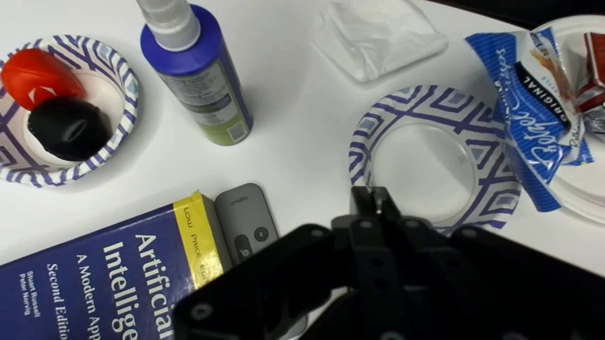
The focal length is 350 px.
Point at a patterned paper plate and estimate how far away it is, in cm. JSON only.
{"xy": [437, 163], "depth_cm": 33.4}
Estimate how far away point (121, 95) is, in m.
0.35
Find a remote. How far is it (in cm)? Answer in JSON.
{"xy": [242, 208], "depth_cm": 31.9}
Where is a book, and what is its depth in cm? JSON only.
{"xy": [97, 288], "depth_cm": 26.8}
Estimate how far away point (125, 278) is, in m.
0.27
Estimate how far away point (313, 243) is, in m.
0.11
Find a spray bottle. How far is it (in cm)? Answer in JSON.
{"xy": [183, 47], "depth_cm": 20.9}
